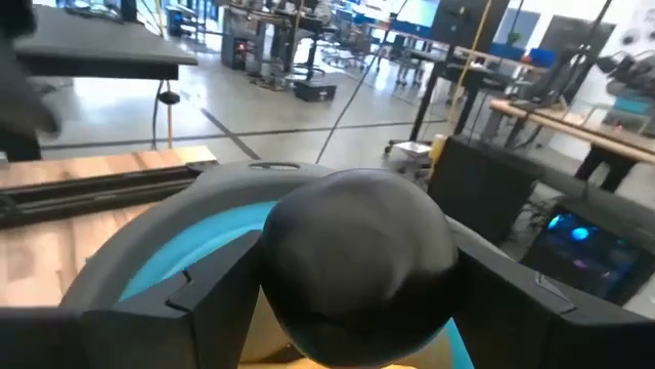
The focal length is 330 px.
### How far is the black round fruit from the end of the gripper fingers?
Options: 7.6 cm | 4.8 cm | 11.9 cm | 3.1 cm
3.1 cm

